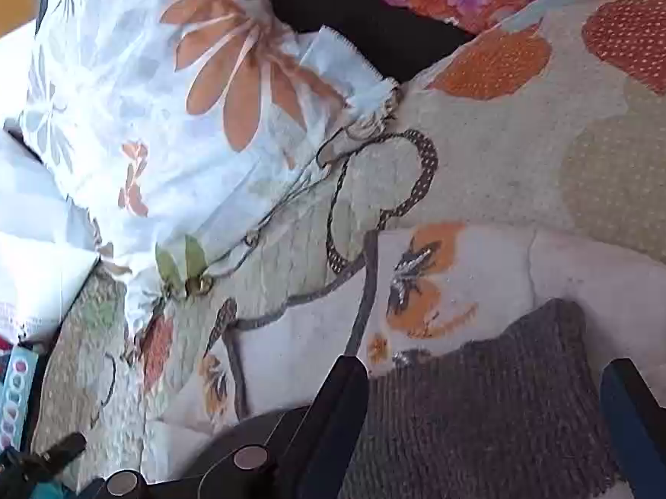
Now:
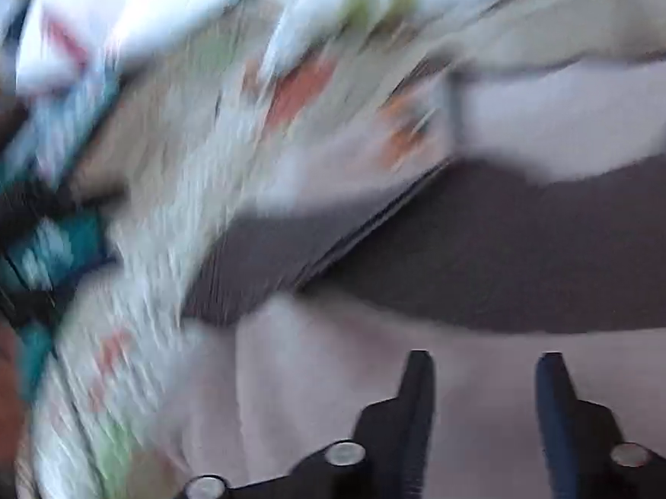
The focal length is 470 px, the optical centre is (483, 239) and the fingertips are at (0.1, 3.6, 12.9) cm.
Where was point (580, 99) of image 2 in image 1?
[297, 337]
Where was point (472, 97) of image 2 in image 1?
[243, 351]
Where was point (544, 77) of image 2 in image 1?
[278, 321]
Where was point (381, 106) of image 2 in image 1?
[201, 361]
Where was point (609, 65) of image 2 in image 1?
[309, 299]
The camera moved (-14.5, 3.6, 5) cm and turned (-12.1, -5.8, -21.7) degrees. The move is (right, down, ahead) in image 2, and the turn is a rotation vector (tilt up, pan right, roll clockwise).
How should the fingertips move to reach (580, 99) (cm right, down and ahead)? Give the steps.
Match in image 1: (297, 337)
Lens distortion: too large to triangulate
Depth ≈ 24.2 cm
Right of the camera ≈ 5.2 cm
Down from the camera ≈ -7.6 cm
Offset = (right, down, depth) − fingertips = (5.2, -7.6, 24.2) − (0.1, 3.6, 12.9) = (5.1, -11.2, 11.3) cm
Between the fingers? no
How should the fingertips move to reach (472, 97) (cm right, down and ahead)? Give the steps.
Match in image 1: (243, 351)
Lens distortion: too large to triangulate
Depth ≈ 28.9 cm
Right of the camera ≈ -0.7 cm
Down from the camera ≈ -9.0 cm
Offset = (right, down, depth) − fingertips = (-0.7, -9.0, 28.9) − (0.1, 3.6, 12.9) = (-0.8, -12.6, 16.0) cm
Between the fingers? no
